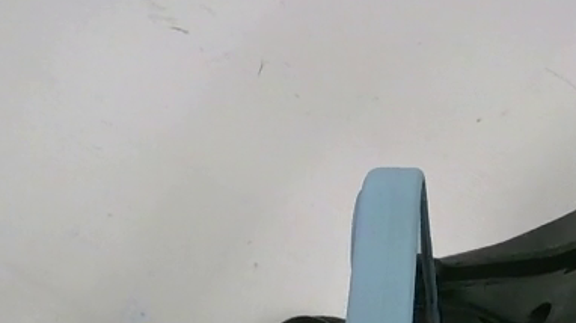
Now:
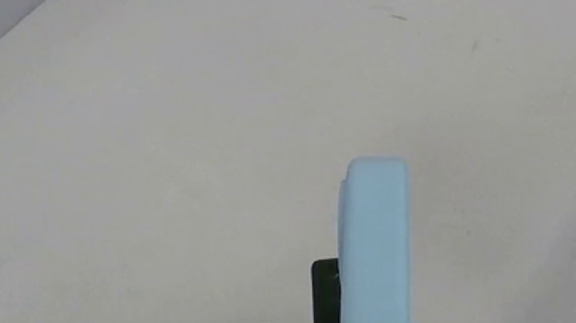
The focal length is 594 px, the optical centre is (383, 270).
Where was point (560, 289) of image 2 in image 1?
hidden
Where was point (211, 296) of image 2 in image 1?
[9, 304]
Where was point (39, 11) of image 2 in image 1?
out of view
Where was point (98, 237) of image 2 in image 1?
out of view
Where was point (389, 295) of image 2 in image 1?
moved
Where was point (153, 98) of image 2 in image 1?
out of view
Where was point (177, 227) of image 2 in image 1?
out of view
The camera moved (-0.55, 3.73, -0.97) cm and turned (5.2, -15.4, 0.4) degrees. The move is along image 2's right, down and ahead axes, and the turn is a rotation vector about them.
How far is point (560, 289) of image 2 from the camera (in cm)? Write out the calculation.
In image 1: hidden, so can't triangulate
Depth ≈ 37.8 cm
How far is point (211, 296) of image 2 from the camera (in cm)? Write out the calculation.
In image 1: (9, 304)
Lens distortion: small
Corrected for the turn = (9, 304) rotated by (-5.2, 15.4, -0.4) degrees = (202, 353)
Disparity in y = 353 − 296 = 57 px
Pixels from centre = 353 − 270 = 83 px
Depth = (focal length × move down − pixels from centre × move ahead) ÷ disparity = (594 × 3.73 − 83 × (-0.97)) ÷ 57 = (2215.62 − (-80.51)) ÷ 57 = 2296.13 ÷ 57 = 40.3 cm
